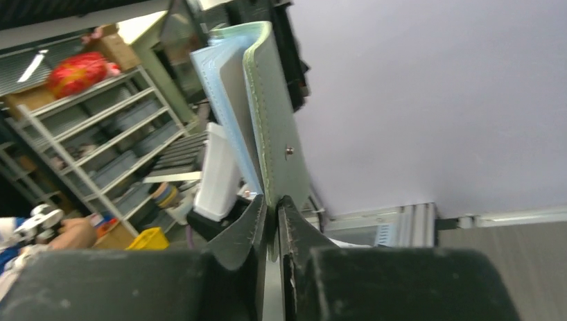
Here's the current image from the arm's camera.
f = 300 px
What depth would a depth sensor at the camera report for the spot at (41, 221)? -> 0.762 m.
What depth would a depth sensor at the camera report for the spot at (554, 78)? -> 0.513 m.
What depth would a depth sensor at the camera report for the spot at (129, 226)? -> 3.467 m.
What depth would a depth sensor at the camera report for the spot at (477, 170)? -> 0.656 m.
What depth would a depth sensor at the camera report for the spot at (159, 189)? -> 3.331 m.
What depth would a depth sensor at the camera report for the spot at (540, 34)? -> 0.488 m.
